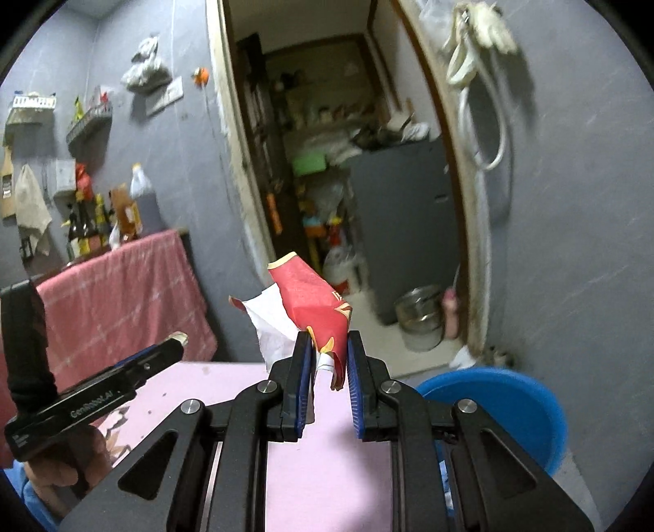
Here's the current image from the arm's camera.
- What distance separates the point at <162, 215> from the camera?
[A] 37.9 cm
[B] 72.9 cm
- [B]
- How far does the round blue plastic tub near <515, 405> lie from the point of view of this shot?
[A] 27.6 cm
[B] 59.7 cm
[C] 12.7 cm
- [A]
- Which one is more in the foreground, the crumpled red-and-white paper wrapper near <315, 311> or the point at <333, 88>?
[A] the point at <333, 88>
[B] the crumpled red-and-white paper wrapper near <315, 311>
- [B]
- Distance from the round blue plastic tub near <515, 405> to the point at <397, 232>?
[A] 143.8 cm
[B] 58.0 cm
[C] 226.3 cm
[D] 91.4 cm
- [D]
- Find the distance between the point at <218, 84> and the camera.
[A] 13.3 cm
[B] 28.1 cm
[C] 59.3 cm
[D] 125.2 cm
- [C]
- How much farther away does the point at <139, 397> sit than the point at <330, 479>?
[A] 29.1 cm
[B] 14.7 cm
- [B]
- Let me know the depth of the point at <398, 255>.
[A] 63.1 cm
[B] 113.0 cm
- [B]
- Does the point at <397, 232> fall at a range of less than 50 cm from the camera?
[A] Yes
[B] No
- [B]
